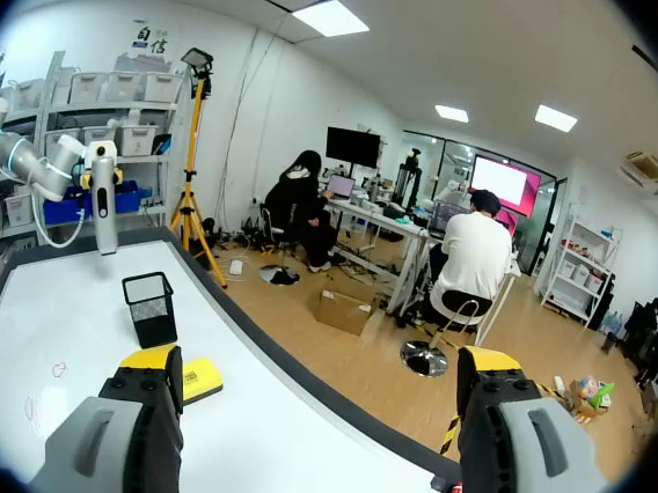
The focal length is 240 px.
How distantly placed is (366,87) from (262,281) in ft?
13.064

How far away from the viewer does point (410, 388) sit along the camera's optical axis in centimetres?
124.2

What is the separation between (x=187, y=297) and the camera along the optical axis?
0.439 meters

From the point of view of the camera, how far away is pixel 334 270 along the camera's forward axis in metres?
2.570

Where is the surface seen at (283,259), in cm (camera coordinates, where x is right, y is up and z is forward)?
(-47.7, -13.9, 251.8)

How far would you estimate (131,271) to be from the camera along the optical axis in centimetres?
45.3

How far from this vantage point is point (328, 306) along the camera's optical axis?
1.633m

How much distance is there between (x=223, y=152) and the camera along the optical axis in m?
2.410

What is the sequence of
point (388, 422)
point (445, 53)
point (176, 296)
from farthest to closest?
point (445, 53), point (388, 422), point (176, 296)

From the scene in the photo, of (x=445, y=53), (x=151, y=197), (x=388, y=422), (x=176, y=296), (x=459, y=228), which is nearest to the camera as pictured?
(x=176, y=296)

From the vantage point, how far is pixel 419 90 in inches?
131.30

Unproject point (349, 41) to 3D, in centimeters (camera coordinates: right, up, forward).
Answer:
(28.6, 257.8, 225.8)

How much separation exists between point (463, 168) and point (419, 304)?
4314mm

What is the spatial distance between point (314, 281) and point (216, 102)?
217.3 cm

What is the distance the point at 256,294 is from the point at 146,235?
50.28 inches

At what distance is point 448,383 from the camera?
128.6 cm

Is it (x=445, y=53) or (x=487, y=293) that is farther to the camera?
(x=445, y=53)

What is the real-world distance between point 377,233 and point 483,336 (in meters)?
2.308

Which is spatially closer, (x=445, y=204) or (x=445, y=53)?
(x=445, y=204)

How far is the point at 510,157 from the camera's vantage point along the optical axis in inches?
158.22

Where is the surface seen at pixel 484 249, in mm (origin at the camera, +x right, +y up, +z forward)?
(799, -16, 1071)

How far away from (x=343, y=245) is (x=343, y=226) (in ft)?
3.016

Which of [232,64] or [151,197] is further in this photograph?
[232,64]
